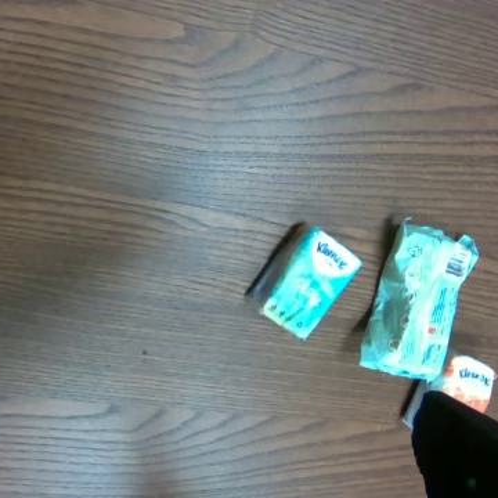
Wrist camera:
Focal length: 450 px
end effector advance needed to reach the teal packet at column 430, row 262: 9.2 inches
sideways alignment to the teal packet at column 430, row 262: right: 6.9 inches
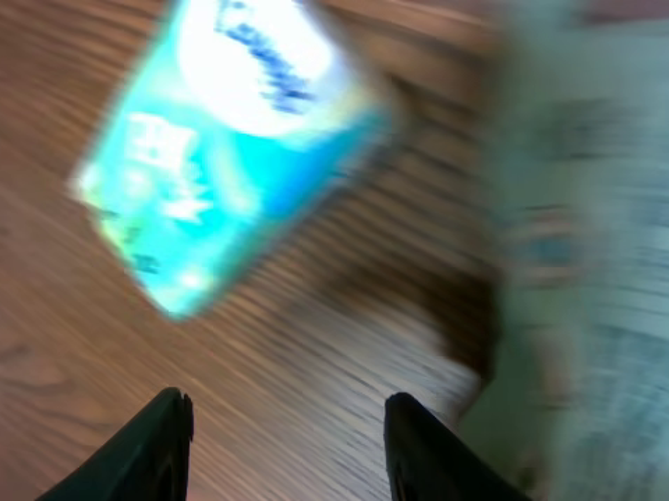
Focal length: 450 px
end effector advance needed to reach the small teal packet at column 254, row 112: 0.8 inches
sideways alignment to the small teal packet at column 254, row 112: left: 0.3 inches
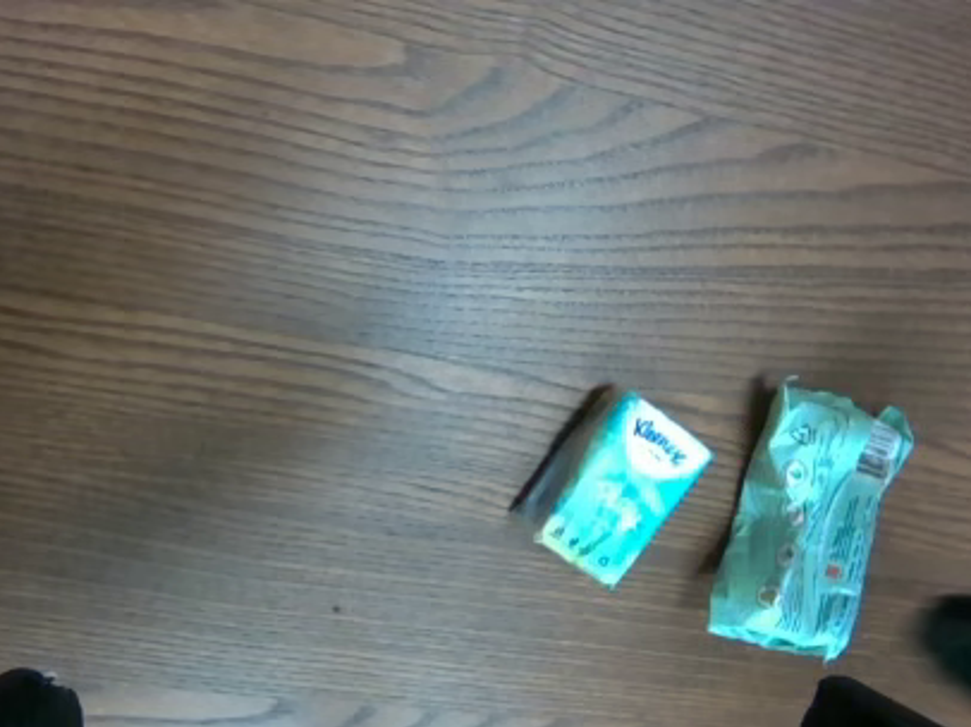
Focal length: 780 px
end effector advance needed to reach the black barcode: 9.4 inches
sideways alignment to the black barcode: right: 7.9 inches
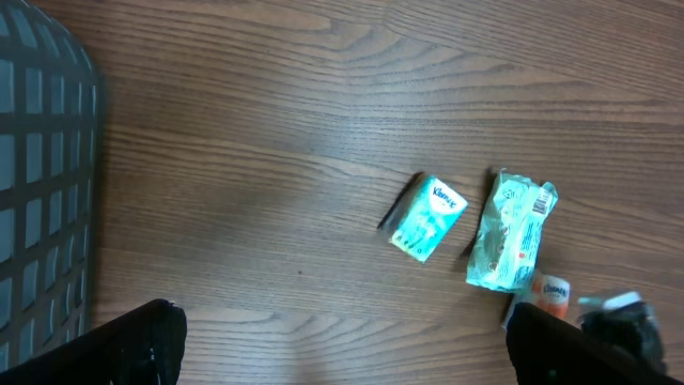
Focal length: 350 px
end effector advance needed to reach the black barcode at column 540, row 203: 9.4 inches
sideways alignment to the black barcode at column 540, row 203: right: 7.8 inches
